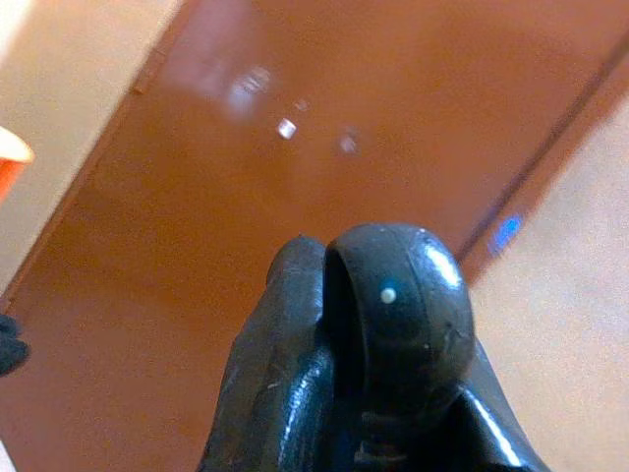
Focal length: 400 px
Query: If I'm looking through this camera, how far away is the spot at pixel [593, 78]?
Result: Estimated at 56.8 cm.
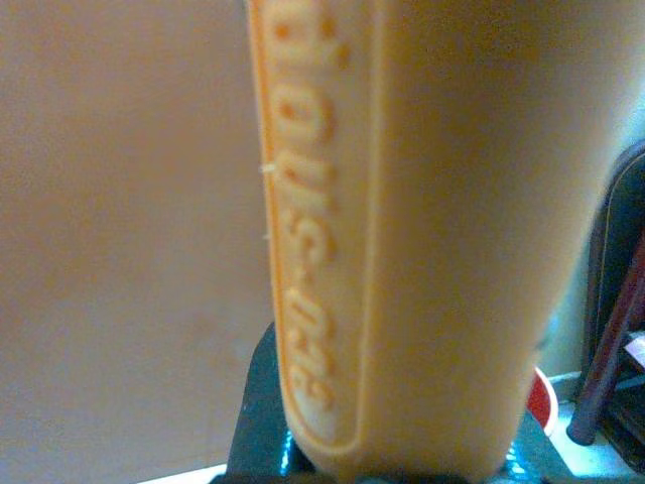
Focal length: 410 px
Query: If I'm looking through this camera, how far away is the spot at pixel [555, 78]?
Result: Estimated at 4.1 cm.
